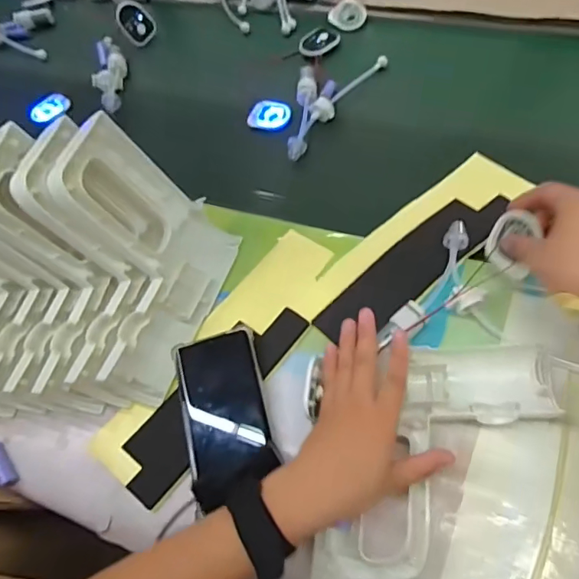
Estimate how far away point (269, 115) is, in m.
0.652
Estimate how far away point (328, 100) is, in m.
0.640
